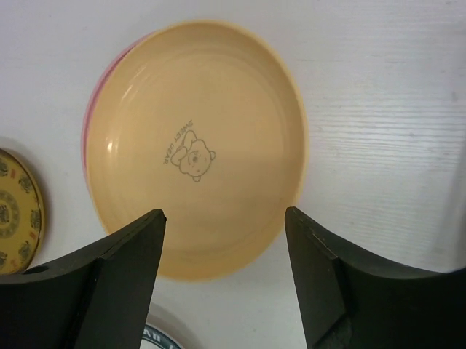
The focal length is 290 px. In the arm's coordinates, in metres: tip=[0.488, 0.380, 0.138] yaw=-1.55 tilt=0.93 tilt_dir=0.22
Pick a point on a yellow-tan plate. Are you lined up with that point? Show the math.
Yellow-tan plate: pixel (198, 136)
Spot straight below the gripper: (258, 202)
Offset right in the image ≈ -0.052 m
Offset up in the image ≈ 0.057 m
Image right, in the arm's axes = (cos(yaw), sin(yaw)) = (cos(-1.55), sin(-1.55)) = (0.021, -1.000)
Image up, in the arm's axes = (-sin(yaw), cos(yaw)) = (1.000, 0.021)
Move = offset right · image right + offset up · image up = -0.052 · (0.021, -1.000) + 0.057 · (1.000, 0.021) = (0.056, 0.053) m
New position = tip + move = (0.488, 0.380) + (0.056, 0.053) = (0.544, 0.433) m
Length of the move = √(0.056² + 0.053²) = 0.077 m
Lined up (within 0.02 m)? 0.077 ≥ 0.02, so no
